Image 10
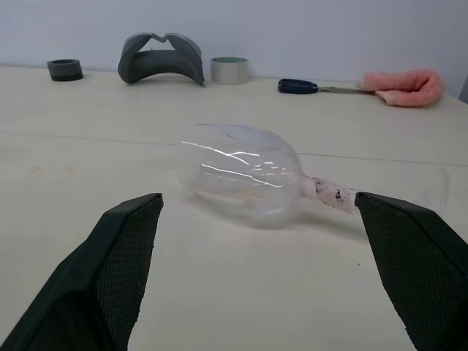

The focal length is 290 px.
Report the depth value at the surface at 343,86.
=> 0.655 m
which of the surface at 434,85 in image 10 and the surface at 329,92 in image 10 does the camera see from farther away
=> The surface at 329,92 in image 10
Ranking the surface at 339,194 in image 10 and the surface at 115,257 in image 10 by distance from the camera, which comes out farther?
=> The surface at 339,194 in image 10
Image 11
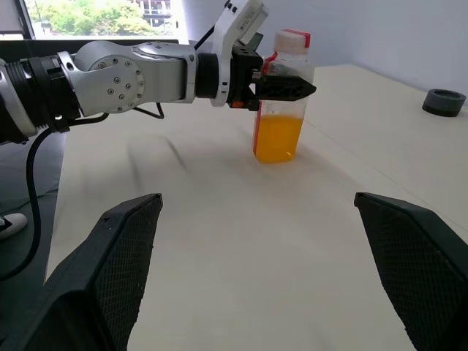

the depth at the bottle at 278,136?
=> 0.376 m
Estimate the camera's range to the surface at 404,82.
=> 0.730 m
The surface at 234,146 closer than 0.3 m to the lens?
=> Nope
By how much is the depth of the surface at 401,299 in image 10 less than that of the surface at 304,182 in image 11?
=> 0.278 m
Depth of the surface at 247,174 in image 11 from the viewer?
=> 0.362 m
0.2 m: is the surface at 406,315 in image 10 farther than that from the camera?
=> Nope
